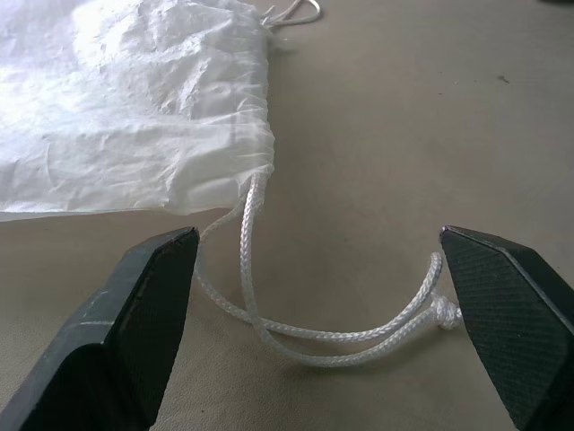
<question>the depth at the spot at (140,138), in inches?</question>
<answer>approximately 4.6 in</answer>
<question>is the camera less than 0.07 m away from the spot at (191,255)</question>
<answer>no</answer>
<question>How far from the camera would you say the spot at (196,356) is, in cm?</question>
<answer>approximately 10.6 cm</answer>
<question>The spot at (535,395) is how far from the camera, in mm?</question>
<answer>approximately 63 mm</answer>
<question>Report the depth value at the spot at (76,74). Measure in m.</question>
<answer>approximately 0.147 m</answer>
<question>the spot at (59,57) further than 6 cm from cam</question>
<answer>yes</answer>
